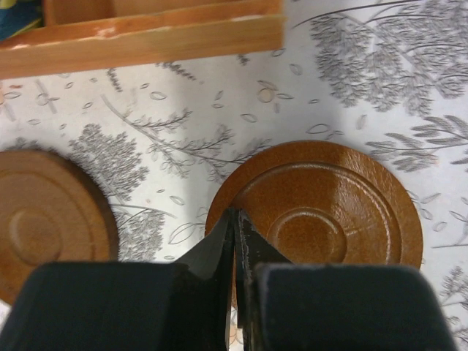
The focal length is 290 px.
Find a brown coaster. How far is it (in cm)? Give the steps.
Position in the image: (322, 201)
Opposite edges: (214, 198), (413, 206)
Size in pixels = √((413 − 214)² + (206 − 198)²) = 199 px
Physical size ≈ 9.8 cm
Depth = focal length × physical size / size in pixels = 290 × 9.8 / 199 = 14.3 cm
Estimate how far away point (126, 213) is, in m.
0.17
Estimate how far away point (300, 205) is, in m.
0.15
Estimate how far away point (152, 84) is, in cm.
15.5
